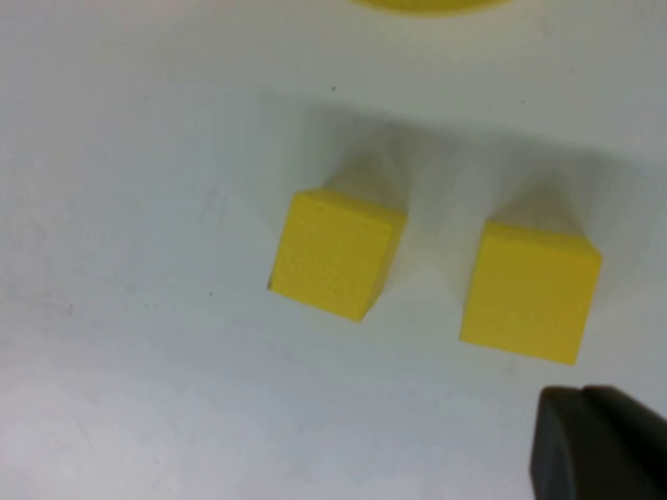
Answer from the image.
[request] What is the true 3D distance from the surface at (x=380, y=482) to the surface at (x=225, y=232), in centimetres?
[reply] 12.1 centimetres
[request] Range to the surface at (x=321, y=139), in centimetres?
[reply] 23.7 centimetres
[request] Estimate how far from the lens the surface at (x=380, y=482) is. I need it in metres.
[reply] 0.260 metres
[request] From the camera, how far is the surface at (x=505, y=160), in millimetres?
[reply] 225 millimetres
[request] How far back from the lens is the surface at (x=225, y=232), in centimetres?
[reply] 25.3 centimetres
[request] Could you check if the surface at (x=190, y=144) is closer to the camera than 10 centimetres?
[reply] no
